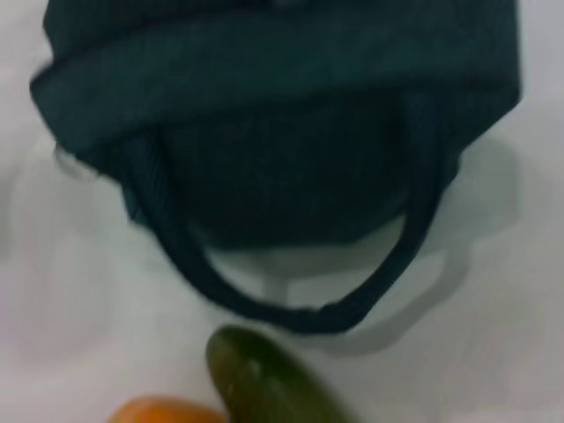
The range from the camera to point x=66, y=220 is 37.4 centimetres.
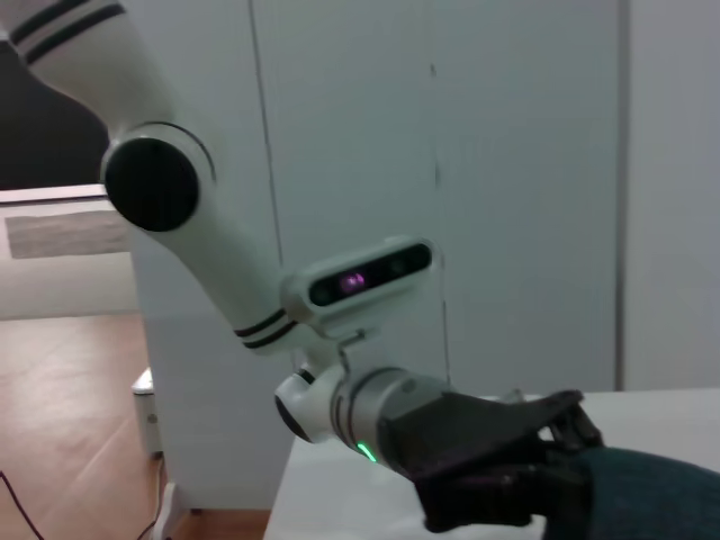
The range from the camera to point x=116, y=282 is 381.0 centimetres.
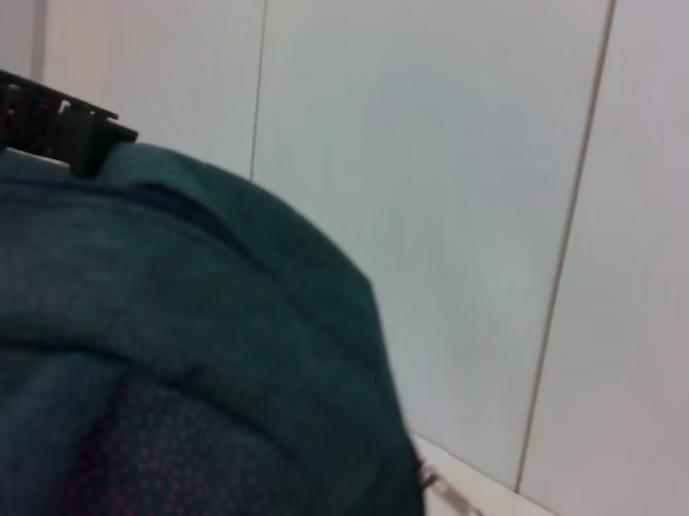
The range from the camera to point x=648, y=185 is 36.7 centimetres.
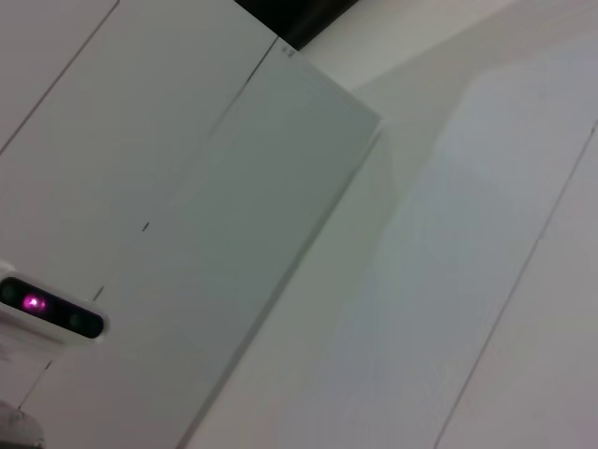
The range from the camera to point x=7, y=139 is 126.7 centimetres.
